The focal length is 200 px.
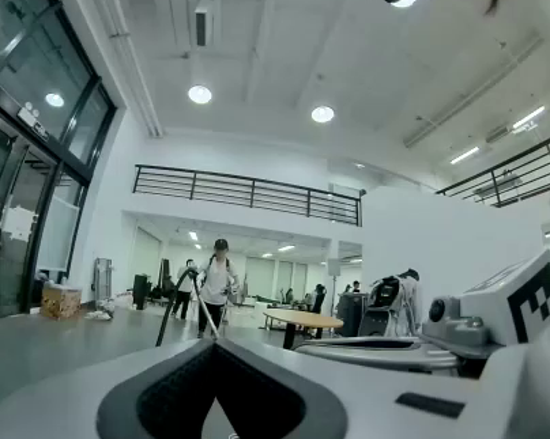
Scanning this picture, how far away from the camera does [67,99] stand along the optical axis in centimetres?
210.3

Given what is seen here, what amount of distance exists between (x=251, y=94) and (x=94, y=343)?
20.607ft

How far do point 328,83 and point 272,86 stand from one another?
141.5cm

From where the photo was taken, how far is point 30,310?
1438 millimetres

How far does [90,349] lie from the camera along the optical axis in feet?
4.655

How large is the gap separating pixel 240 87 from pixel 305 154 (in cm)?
261.5

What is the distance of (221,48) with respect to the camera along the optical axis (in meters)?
3.882

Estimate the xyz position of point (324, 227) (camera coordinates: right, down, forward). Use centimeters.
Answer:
(128.6, 20.2, 548.2)

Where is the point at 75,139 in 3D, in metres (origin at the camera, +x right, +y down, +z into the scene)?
(-3.521, -1.647, 2.553)

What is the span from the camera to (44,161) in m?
1.778

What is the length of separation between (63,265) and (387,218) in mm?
7085

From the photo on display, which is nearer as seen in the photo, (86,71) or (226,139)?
(86,71)

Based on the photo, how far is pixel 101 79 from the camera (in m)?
2.767

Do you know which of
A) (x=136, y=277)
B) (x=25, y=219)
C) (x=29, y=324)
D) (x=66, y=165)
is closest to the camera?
(x=29, y=324)

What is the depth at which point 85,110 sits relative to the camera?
2583mm

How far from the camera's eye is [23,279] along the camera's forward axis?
4.692 ft

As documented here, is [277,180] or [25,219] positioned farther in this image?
[277,180]

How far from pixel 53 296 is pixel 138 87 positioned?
14.865 ft

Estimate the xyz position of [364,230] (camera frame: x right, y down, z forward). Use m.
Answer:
(2.443, 0.268, 5.725)

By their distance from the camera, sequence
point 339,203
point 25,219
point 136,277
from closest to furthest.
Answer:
point 25,219
point 136,277
point 339,203

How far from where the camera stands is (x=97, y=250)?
10.071 feet

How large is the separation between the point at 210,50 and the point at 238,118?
1982 millimetres

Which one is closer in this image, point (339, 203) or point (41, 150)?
point (41, 150)
